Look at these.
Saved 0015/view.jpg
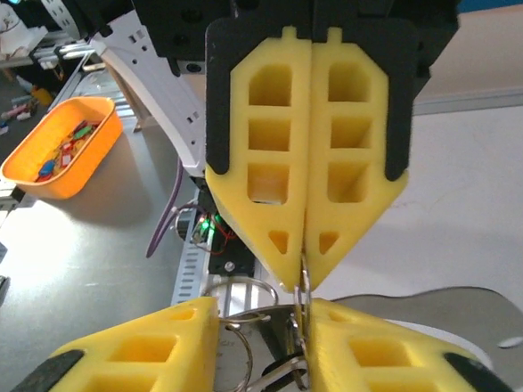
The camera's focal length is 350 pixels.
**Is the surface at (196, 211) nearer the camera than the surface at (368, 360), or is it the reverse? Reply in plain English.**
The surface at (368, 360) is the nearer one.

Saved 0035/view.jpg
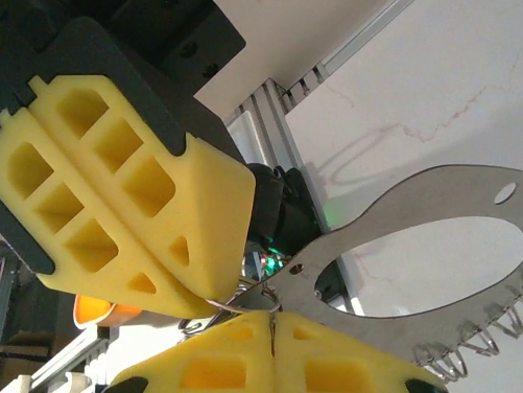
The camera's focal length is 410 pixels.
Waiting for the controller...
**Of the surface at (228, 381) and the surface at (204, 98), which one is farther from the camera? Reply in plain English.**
Farther: the surface at (204, 98)

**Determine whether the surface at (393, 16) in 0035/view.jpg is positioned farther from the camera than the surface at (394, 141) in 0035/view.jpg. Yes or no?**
Yes.

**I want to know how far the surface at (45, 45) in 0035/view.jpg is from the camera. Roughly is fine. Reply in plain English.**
It's about 9 centimeters away.

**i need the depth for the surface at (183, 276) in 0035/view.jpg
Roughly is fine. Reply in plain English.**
It's roughly 9 centimeters from the lens.

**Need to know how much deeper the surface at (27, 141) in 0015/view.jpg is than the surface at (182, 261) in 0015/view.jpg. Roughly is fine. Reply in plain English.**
That's about 17 centimeters.

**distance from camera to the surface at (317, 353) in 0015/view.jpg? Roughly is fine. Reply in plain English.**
It's 7 centimeters away.

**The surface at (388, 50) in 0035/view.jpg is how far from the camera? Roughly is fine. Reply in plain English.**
The camera is 55 centimeters from the surface at (388, 50) in 0035/view.jpg.

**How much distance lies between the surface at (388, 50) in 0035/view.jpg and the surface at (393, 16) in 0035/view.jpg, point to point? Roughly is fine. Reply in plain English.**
Straight line: 7 centimeters.

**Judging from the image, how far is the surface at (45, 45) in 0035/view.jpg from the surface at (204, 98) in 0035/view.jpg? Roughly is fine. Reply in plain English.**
Just about 65 centimeters.

